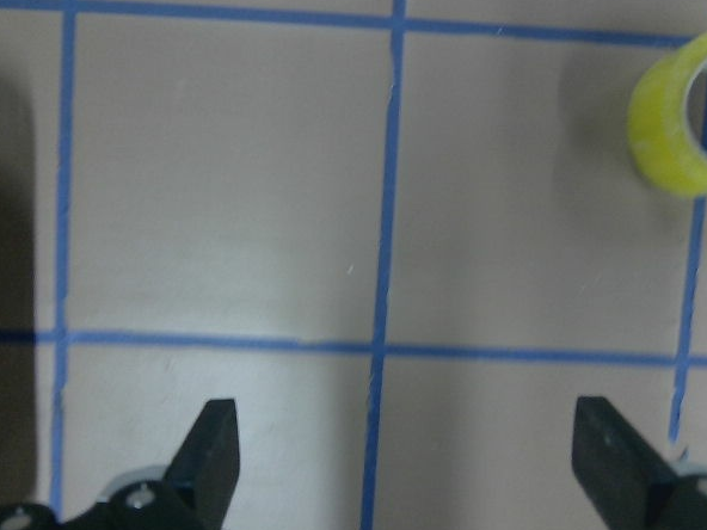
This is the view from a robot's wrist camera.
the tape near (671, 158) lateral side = right
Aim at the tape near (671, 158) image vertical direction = up
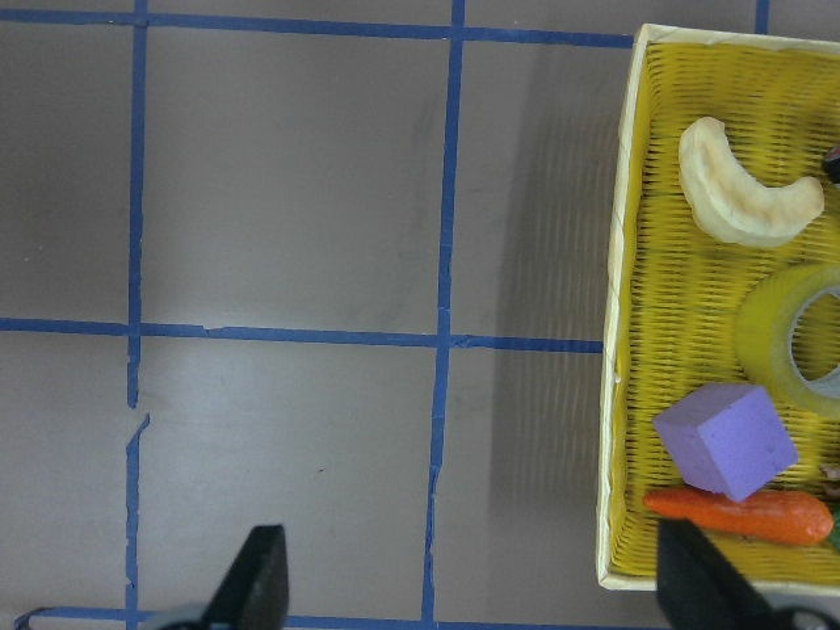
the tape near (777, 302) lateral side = right
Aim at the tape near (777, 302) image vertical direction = up
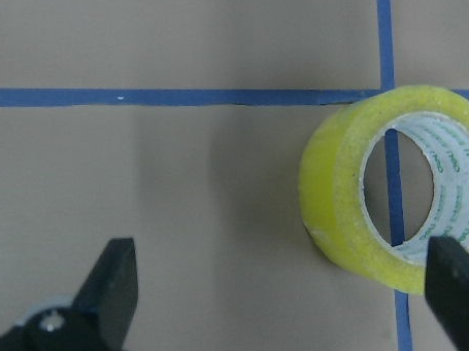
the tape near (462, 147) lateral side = right
